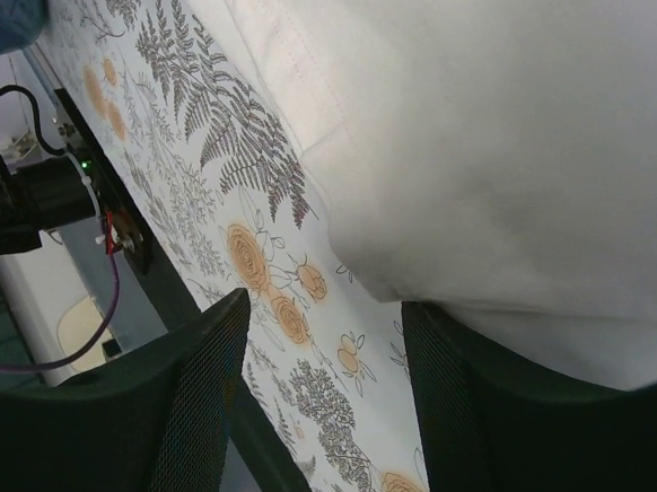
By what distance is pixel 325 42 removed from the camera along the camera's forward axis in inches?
4.67

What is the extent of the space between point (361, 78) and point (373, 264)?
52mm

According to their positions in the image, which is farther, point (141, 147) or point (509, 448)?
point (141, 147)

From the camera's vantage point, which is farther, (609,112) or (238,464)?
(238,464)

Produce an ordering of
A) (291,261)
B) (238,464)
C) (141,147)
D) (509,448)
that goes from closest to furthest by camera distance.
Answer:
(509,448) → (291,261) → (141,147) → (238,464)

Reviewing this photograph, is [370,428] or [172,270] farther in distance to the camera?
[172,270]

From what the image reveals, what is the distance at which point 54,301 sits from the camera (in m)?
2.105

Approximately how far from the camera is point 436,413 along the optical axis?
10.3 centimetres

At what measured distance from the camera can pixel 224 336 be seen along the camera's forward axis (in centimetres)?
11.3

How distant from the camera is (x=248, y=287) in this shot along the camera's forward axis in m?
0.253

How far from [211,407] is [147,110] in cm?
22.5

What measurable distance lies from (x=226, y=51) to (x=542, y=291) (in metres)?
0.129

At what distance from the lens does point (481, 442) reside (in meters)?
0.073

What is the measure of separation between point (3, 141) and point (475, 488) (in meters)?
0.778

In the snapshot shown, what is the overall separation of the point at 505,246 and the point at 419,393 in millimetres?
48

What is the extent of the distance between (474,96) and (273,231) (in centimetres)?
13.1

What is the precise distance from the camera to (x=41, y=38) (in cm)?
41.4

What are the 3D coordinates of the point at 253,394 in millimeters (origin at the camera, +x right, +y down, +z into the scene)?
(-53, 105, 314)

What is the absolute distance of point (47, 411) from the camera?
45 mm

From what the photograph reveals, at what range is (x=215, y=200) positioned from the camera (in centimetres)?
24.4

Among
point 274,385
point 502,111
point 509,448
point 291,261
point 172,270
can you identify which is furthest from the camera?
point 172,270

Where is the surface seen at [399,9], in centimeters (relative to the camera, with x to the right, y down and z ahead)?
(1.6, -5.3, 9.8)

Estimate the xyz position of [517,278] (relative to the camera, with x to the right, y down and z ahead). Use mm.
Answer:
(43, 7, 100)
